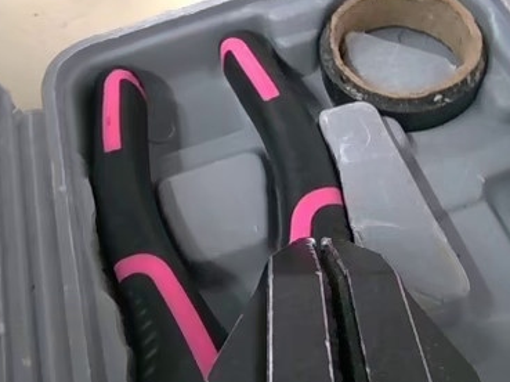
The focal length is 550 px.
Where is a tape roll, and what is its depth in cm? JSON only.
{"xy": [425, 10], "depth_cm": 13.4}
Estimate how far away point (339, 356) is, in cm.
6.4
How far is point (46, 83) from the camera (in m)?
0.12
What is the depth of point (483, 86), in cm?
12.8
